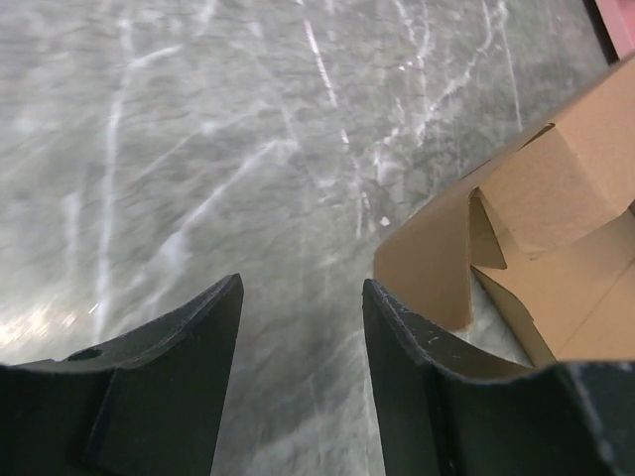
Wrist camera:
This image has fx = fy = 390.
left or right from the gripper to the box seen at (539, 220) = right
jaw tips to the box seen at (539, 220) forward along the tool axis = 4 centimetres
